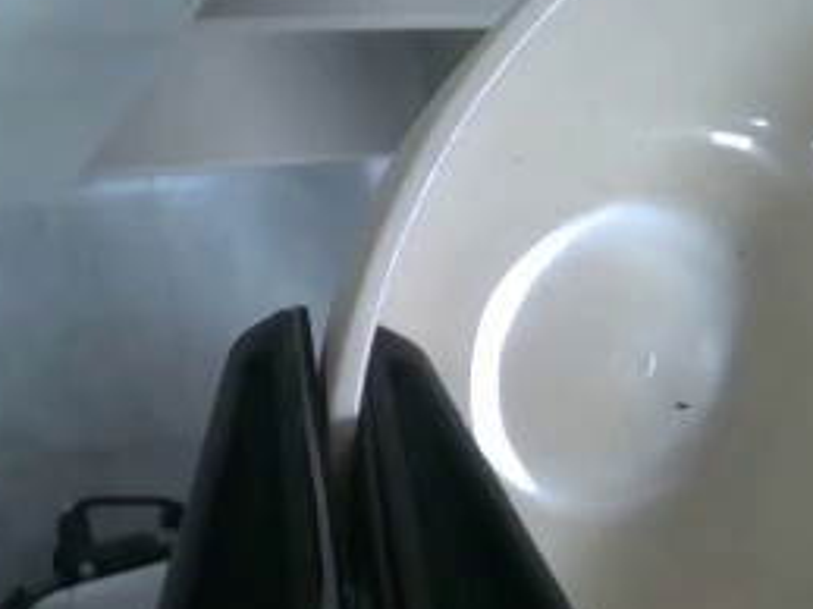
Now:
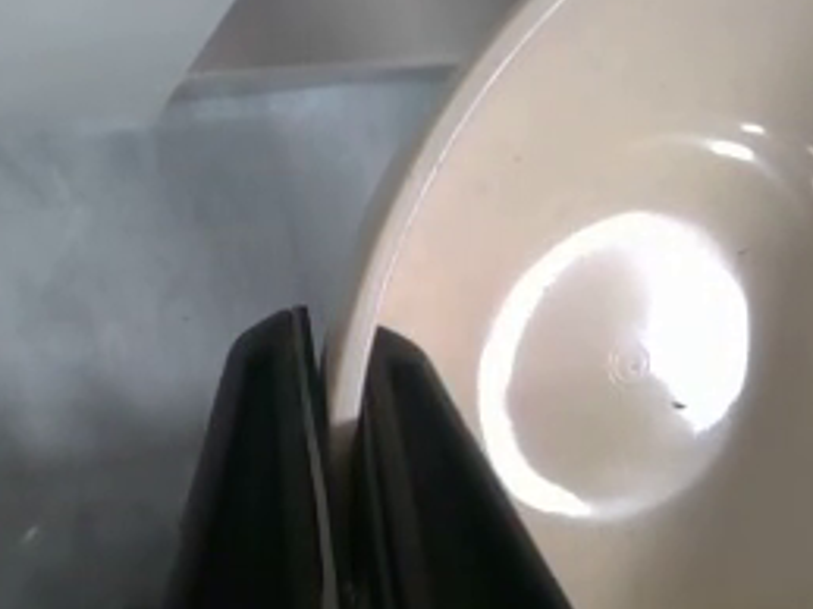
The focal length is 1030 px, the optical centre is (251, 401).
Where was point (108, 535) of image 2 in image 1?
[13, 531]
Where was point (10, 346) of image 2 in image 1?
out of view
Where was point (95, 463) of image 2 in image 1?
[4, 473]
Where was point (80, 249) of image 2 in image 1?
out of view
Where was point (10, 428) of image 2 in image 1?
out of view
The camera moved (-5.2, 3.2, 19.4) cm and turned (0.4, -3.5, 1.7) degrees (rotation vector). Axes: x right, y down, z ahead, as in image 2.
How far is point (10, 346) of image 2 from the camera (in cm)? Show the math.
Same point in image 1: out of view, so can't triangulate
Depth: about 73.3 cm
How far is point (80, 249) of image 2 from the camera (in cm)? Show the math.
Same point in image 1: out of view, so can't triangulate
Depth: about 75.7 cm
